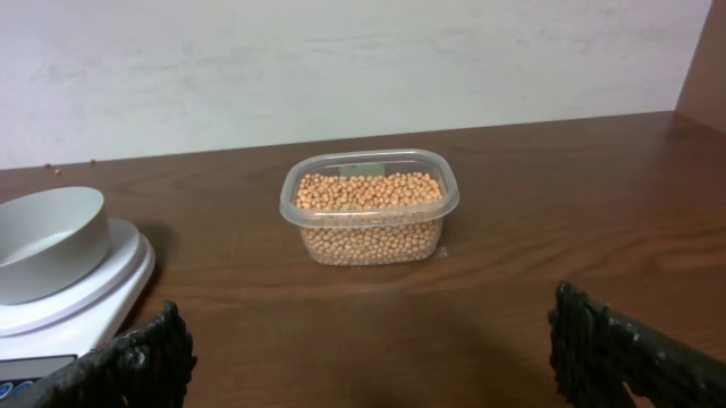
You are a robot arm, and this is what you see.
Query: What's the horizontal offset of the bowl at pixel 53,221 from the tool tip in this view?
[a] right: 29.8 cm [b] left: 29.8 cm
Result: [b]
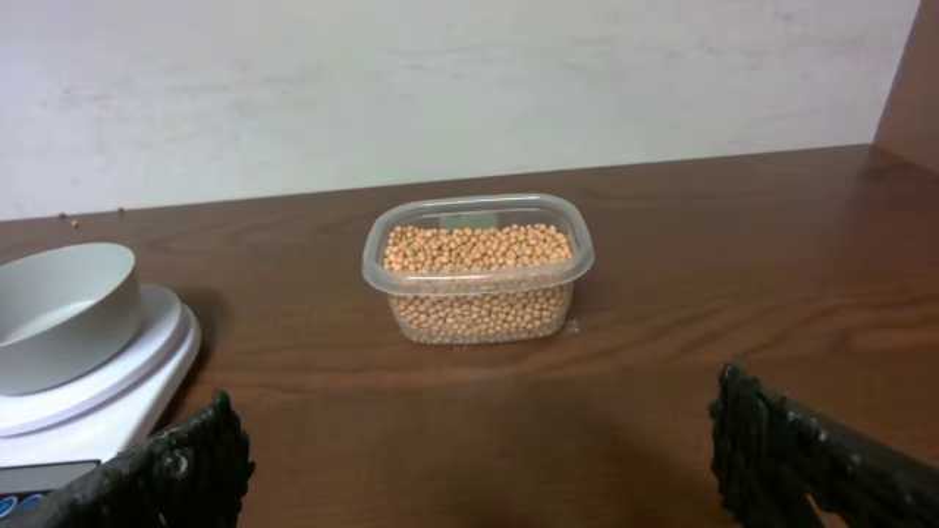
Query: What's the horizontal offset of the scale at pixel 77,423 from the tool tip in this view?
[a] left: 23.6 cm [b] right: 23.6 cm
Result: [a]
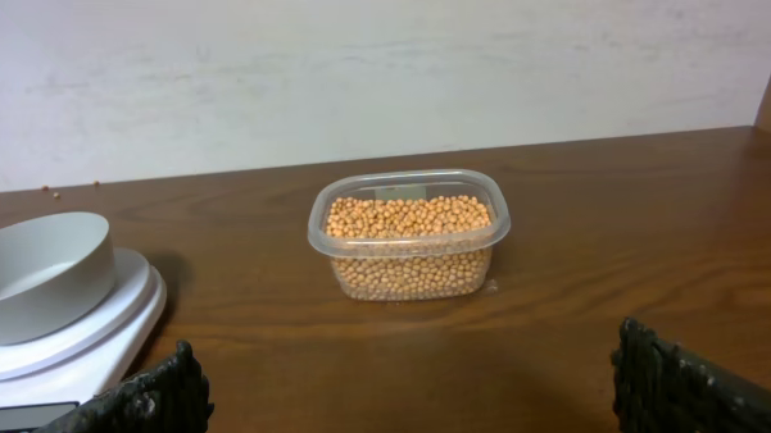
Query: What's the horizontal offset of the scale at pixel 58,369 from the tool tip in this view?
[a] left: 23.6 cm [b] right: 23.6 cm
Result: [a]
